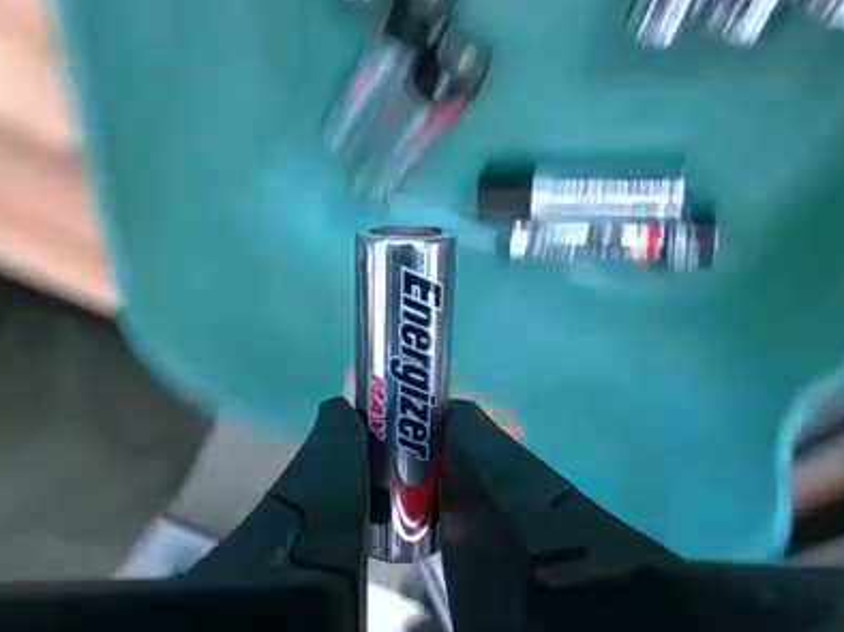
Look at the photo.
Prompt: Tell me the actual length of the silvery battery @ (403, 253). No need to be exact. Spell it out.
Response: five centimetres

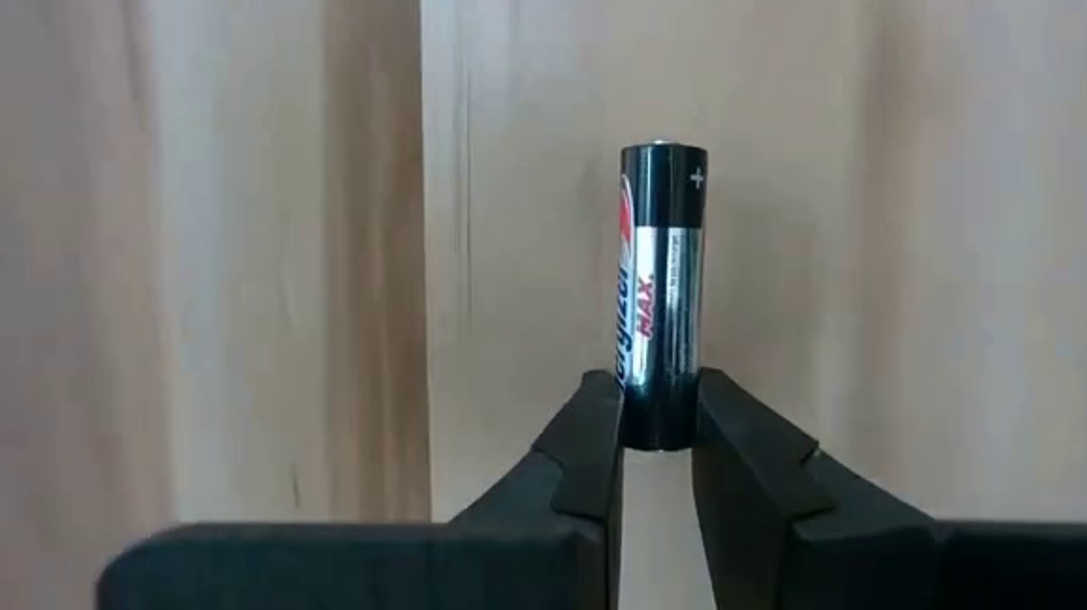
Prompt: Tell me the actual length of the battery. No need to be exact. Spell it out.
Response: five centimetres

